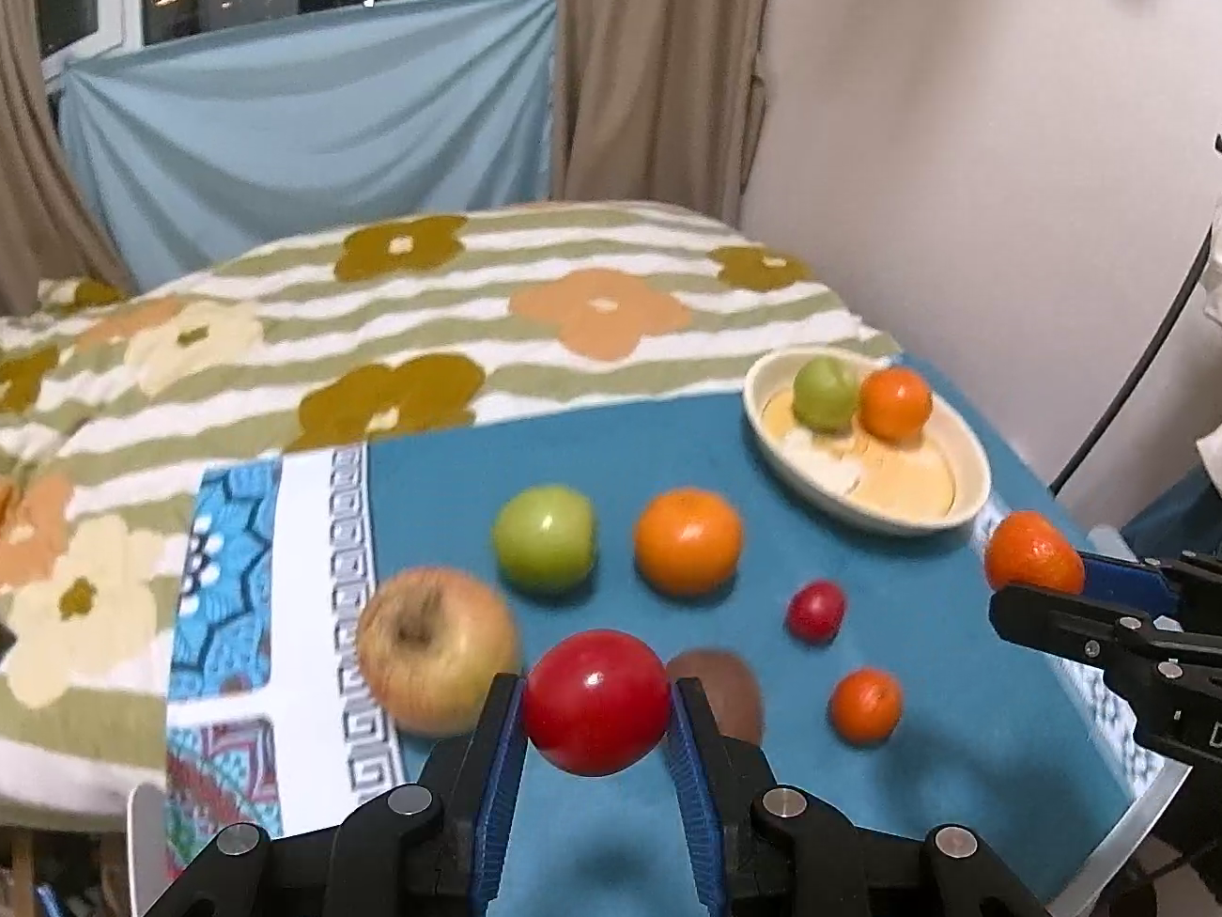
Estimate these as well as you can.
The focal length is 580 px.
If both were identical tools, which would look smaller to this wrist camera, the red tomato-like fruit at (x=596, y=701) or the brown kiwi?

the brown kiwi

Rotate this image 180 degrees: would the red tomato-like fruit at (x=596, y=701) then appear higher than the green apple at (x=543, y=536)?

yes

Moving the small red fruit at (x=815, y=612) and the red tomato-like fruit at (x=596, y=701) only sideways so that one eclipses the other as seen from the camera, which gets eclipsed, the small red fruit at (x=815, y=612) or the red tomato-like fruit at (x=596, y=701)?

the small red fruit

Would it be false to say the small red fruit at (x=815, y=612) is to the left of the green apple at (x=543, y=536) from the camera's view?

yes

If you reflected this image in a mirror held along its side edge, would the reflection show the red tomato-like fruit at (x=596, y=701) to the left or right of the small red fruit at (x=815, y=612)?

right

